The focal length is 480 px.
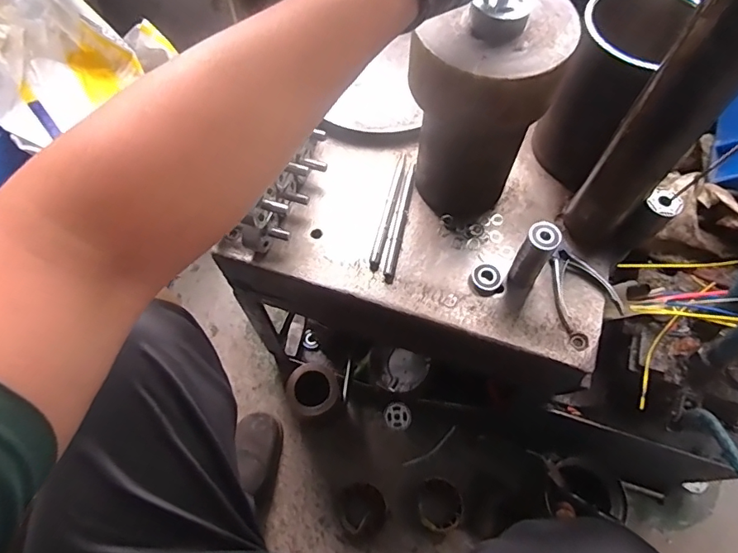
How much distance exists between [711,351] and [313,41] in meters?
0.563

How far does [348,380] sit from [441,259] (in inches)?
16.17

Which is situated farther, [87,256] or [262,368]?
[262,368]

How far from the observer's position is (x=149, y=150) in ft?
0.790

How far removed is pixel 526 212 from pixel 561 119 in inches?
4.50

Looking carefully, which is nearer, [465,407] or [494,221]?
[494,221]

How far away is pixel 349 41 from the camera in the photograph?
0.959ft

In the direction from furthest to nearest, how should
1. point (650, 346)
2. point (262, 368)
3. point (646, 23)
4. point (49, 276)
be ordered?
point (262, 368), point (650, 346), point (646, 23), point (49, 276)

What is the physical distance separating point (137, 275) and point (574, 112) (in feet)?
1.637

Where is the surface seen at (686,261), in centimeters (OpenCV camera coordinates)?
(45.1, -2.1, 67.5)

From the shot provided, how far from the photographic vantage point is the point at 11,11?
80.9 cm

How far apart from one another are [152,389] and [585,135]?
54.3cm

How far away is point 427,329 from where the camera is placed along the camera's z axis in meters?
0.921

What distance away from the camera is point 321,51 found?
11.24 inches

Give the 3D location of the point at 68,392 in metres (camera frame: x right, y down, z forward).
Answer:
(-0.146, 0.056, 0.233)

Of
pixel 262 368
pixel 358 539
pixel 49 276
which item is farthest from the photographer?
pixel 262 368

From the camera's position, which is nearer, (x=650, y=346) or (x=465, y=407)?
(x=650, y=346)

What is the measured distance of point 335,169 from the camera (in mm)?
620

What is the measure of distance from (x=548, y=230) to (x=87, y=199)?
40.1 cm

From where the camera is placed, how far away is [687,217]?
647 mm

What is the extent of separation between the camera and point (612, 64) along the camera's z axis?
19.25 inches

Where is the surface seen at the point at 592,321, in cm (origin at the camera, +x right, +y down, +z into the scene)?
(24.9, 5.0, 53.1)

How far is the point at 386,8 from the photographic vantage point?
297 mm
